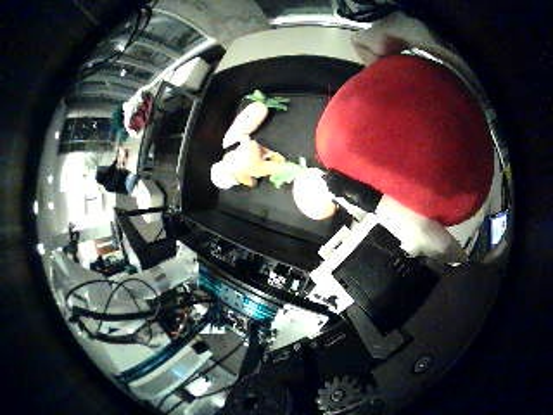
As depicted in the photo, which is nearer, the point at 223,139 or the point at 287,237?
the point at 287,237

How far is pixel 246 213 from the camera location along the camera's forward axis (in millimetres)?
383

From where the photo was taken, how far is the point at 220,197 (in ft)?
1.35

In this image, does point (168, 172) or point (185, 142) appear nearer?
point (185, 142)

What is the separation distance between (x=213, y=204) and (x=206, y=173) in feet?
0.35

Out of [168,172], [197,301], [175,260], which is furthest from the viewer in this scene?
[168,172]

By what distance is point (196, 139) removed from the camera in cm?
28.2

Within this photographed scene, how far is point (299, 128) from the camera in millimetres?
306

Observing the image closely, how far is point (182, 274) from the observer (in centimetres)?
38.1

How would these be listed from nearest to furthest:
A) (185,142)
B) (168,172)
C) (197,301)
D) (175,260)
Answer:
1. (197,301)
2. (175,260)
3. (185,142)
4. (168,172)

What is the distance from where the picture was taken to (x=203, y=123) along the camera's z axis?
280 mm

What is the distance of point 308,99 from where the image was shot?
11.30 inches

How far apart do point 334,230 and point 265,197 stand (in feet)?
0.65

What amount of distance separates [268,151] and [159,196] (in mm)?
2124

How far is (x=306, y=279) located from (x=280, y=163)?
2.270ft

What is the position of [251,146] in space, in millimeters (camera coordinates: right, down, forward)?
(-51, -131, 272)

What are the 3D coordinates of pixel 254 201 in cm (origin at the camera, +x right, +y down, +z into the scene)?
(-5.6, -0.9, 36.9)

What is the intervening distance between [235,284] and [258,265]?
0.32 meters

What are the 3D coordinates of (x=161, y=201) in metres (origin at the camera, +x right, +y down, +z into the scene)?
(-1.748, -0.049, 1.607)

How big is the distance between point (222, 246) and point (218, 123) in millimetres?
416

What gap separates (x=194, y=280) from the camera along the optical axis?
429mm

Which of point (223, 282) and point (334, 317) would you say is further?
point (223, 282)

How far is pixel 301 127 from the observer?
304 millimetres
